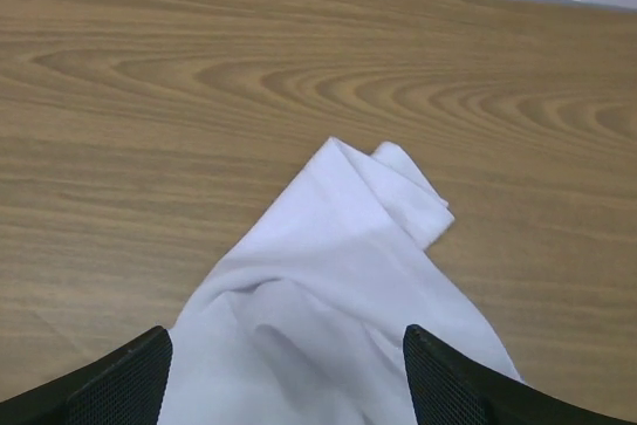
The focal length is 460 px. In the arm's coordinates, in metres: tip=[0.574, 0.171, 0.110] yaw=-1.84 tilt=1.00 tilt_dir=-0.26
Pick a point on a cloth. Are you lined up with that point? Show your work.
Cloth: pixel (288, 377)
Spot straight below the gripper: (293, 335)
Gap right in the image ≈ -0.003 m
Gap up in the image ≈ -0.020 m
Image right, in the arm's axes = (cos(yaw), sin(yaw)) = (cos(-1.84), sin(-1.84)) = (-0.266, -0.964)
Image up, in the arm's axes = (-sin(yaw), cos(yaw)) = (0.964, -0.266)
Move = gap right · image right + gap up · image up = -0.003 · (-0.266, -0.964) + (-0.020) · (0.964, -0.266) = (-0.018, 0.008) m
Goal = tip + move = (0.574, 0.171) + (-0.018, 0.008) = (0.556, 0.179) m
Distance to move = √((-0.018)² + 0.008²) = 0.01970 m
Lined up (within 0.02 m)? 0.01970 < 0.02, so yes
